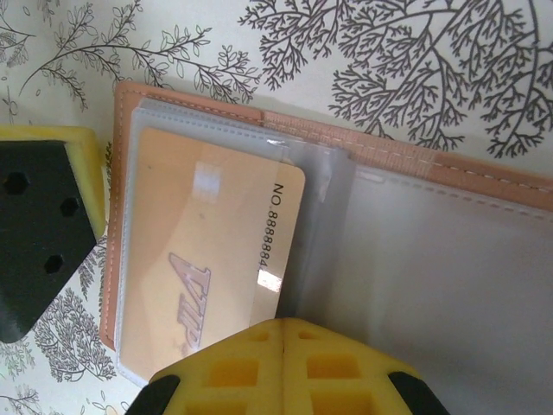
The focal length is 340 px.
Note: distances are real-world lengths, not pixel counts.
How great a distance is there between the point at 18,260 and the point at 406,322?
0.101 m

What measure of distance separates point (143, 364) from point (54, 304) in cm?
7.5

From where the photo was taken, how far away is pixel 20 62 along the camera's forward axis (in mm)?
151

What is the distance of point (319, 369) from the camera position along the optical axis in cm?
7.1

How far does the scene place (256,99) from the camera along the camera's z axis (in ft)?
0.310

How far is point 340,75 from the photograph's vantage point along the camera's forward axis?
8.2 centimetres

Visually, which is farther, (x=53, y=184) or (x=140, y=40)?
(x=140, y=40)

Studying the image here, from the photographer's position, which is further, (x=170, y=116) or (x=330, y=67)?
(x=170, y=116)

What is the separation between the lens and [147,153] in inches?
4.27

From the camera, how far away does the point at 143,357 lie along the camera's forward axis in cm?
12.4

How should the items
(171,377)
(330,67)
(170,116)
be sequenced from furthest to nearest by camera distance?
(170,116) > (330,67) > (171,377)

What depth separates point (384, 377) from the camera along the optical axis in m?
0.061

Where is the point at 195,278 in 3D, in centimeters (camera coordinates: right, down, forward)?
(-2.6, 2.3, 10.6)

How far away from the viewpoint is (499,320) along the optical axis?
7.2 centimetres

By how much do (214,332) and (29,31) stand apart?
0.149 metres

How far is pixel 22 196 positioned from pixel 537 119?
118 millimetres

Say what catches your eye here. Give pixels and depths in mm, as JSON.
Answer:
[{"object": "open card holder", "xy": [415, 164], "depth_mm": 76}]

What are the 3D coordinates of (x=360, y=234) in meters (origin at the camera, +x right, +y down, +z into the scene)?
(0.021, 0.007, 0.085)
